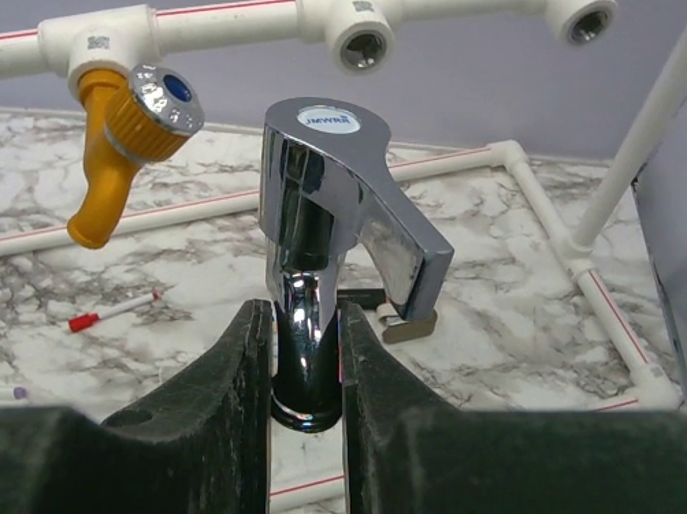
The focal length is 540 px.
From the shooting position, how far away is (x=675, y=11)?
2.007 ft

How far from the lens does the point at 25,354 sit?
605 mm

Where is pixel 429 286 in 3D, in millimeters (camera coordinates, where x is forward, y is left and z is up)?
(89, -14, -5)

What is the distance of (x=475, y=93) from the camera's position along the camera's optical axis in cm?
73.7

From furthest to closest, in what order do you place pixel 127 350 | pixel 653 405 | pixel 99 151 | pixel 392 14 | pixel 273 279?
1. pixel 127 350
2. pixel 653 405
3. pixel 392 14
4. pixel 99 151
5. pixel 273 279

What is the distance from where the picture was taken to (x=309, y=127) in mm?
115

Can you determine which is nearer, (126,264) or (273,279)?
(273,279)

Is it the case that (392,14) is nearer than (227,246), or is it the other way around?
(392,14)

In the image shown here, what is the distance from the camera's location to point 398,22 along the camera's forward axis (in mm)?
324

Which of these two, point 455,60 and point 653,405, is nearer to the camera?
point 653,405

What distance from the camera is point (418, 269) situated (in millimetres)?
88

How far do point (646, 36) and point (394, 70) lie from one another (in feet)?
1.003

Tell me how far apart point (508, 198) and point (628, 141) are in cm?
24.2

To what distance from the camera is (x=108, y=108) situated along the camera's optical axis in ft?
0.769

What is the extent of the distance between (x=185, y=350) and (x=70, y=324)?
0.142m

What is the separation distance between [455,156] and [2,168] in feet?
2.191

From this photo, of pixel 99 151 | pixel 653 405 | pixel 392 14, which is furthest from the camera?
pixel 653 405

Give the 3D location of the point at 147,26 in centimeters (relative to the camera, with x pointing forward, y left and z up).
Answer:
(29.9, 11.2, 13.2)

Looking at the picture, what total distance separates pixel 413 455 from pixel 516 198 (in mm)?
750

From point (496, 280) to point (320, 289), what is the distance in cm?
57.4

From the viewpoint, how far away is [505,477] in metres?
0.032

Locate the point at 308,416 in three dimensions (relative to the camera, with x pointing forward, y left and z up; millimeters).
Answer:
(124, 8, -37)

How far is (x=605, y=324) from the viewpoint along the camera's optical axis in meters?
0.628
